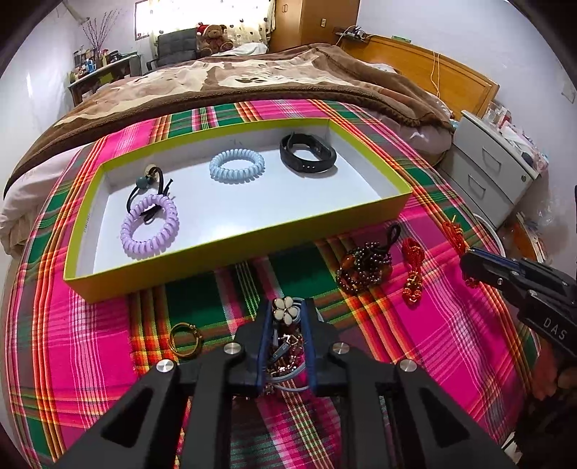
**I want to know how far the spot at pixel x=443, y=148 is from the camera. (Unit: mm) Answer in JSON.**
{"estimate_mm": 658}

**I want to know how far the spot at pixel x=156, y=77 is from the camera. (Unit: mm) Answer in JSON.**
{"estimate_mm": 801}

**I want to know how far the spot at pixel x=136, y=265 is from the camera. (Unit: mm) Answer in JSON.**
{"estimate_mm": 106}

**I want to know how far the spot at pixel x=240, y=430 is from the camera. (Unit: mm) Answer in JSON.**
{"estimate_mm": 89}

**I want to know how far the spot at pixel x=250, y=82 is from the camera. (Unit: mm) Answer in JSON.**
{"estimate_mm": 689}

**I want to know how far the spot at pixel x=218, y=117 is from the camera. (Unit: mm) Answer in JSON.**
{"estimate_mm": 298}

**what is distance of the spot at pixel x=432, y=283 to the camera
(Unit: mm) Answer in JSON.**
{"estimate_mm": 155}

